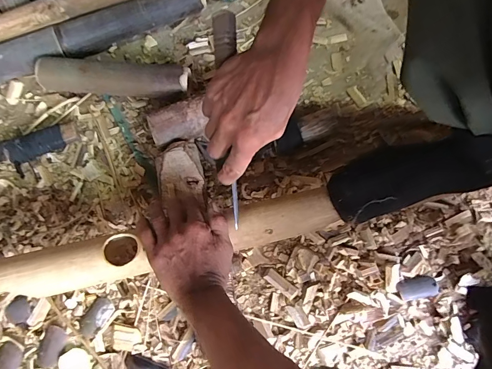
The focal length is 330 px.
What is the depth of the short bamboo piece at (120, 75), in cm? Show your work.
Edge pixels: (34, 73), (187, 82)
Actual size ≈ 27.5 cm
Apparent size = √((187 - 34)² + (82 - 73)²) = 153 px
Distance = focal length × actual size / apparent size = 330 × 27.5 / 153 = 59.3 cm
